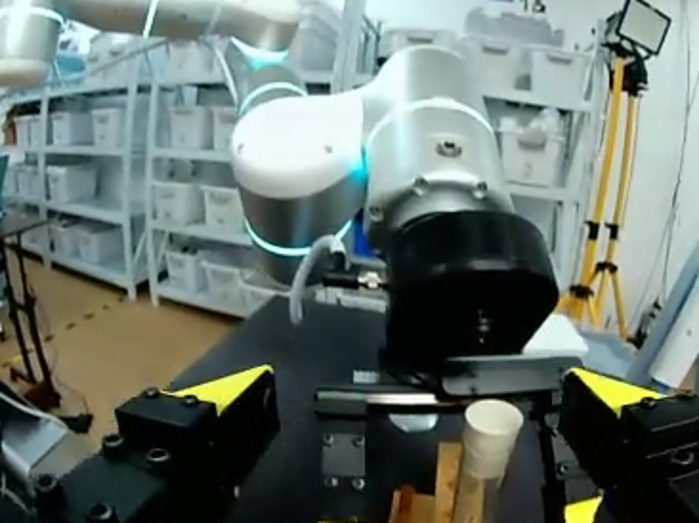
farther of pixel (140,2) and pixel (142,382): pixel (142,382)
farther of pixel (293,245) and pixel (688,186): pixel (688,186)
farther of pixel (190,361) and pixel (178,0): pixel (190,361)
real distance pixel (142,382) to pixel (688,186): 3.24 m
